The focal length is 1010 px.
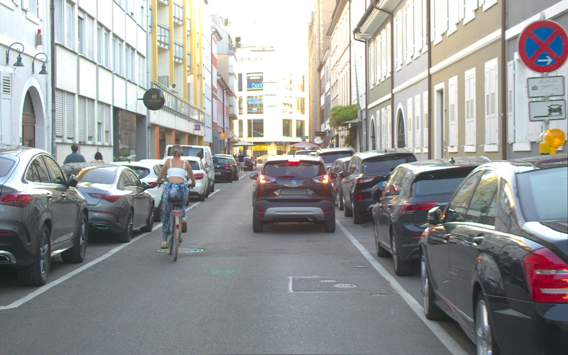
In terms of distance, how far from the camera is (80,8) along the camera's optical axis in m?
31.7

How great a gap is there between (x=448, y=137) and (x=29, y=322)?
2484cm

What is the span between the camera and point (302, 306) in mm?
10612

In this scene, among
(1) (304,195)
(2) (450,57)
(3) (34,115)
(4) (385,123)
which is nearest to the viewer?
(1) (304,195)

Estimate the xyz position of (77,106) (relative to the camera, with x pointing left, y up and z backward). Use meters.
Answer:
(6.24, 2.03, -30.93)

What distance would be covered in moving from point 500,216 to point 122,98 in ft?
110

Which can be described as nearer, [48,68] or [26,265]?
[26,265]

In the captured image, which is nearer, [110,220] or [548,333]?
[548,333]

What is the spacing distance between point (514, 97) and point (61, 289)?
1345cm

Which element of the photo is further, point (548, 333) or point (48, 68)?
point (48, 68)

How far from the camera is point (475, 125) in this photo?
90.9ft

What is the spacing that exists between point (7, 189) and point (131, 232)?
23.4 feet

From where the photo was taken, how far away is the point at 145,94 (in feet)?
150

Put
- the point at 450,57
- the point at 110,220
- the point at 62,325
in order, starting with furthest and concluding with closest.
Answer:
the point at 450,57 > the point at 110,220 > the point at 62,325

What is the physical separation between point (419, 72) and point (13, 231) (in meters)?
29.4

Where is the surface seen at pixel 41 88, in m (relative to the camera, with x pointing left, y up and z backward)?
(6.37, 2.25, -26.85)

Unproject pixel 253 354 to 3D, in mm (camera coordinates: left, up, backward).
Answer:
(230, -1414, -8003)

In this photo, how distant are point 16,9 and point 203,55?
182 feet

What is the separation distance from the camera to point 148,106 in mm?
46172

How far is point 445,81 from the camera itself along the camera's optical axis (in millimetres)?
33181

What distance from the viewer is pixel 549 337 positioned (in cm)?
540

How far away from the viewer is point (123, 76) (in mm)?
39535

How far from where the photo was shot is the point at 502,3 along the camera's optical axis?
79.2ft
